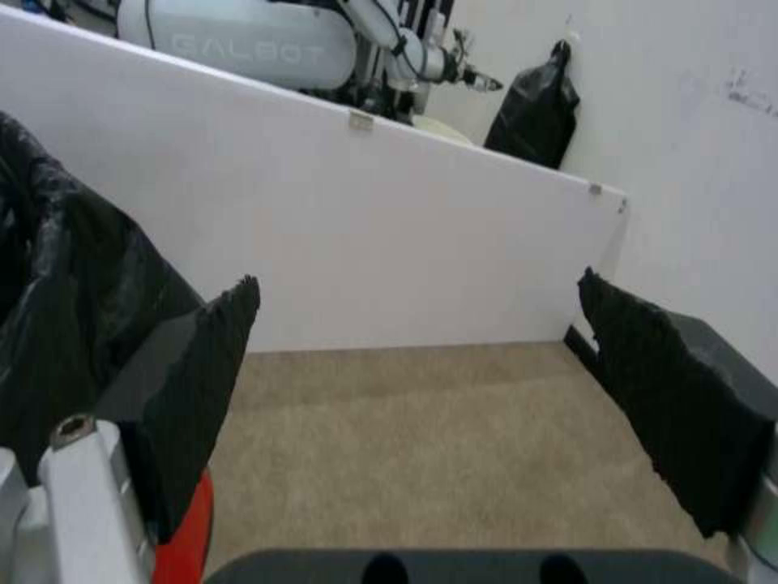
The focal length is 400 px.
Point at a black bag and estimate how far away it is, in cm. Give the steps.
Position in the image: (533, 126)
Endpoints: (510, 88), (573, 114)
Size in pixels = sqrt((573 - 510)^2 + (114 - 88)^2) = 68 px
Real size: about 24.1 cm
Depth = focal length * real size / size in pixels = 400 * 24.1 / 68 = 141.8 cm
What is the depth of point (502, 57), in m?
1.551
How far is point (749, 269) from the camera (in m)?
0.894
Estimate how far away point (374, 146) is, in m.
0.705
